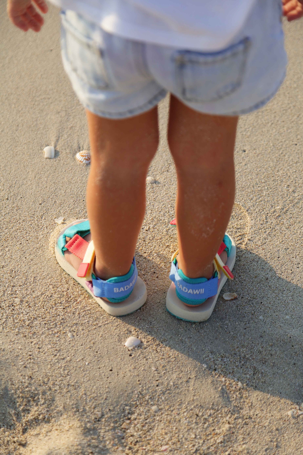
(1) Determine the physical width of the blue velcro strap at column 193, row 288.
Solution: Around 20 mm
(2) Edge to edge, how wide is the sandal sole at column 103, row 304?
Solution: Around 69 mm
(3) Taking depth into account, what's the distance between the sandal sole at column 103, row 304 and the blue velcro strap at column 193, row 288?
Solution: Around 130 mm
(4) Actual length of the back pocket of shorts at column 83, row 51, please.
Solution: Around 84 mm
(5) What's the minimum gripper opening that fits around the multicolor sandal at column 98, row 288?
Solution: Around 80 mm
